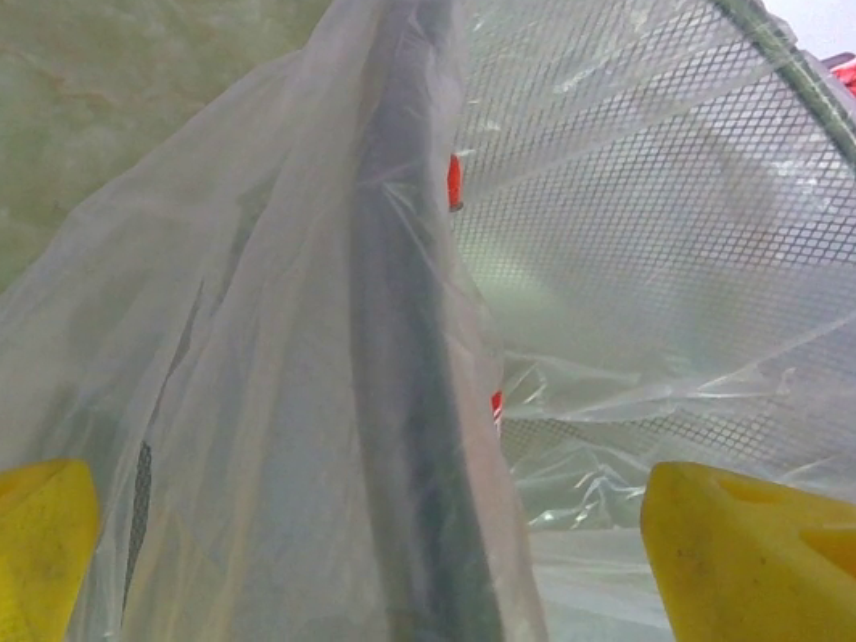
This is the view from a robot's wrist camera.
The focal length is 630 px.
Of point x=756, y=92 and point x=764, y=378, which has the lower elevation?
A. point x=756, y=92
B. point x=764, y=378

B

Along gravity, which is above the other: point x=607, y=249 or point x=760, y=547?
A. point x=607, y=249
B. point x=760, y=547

B

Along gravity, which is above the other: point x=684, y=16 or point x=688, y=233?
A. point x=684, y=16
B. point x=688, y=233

A

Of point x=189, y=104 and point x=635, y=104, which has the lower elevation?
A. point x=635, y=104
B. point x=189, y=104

B

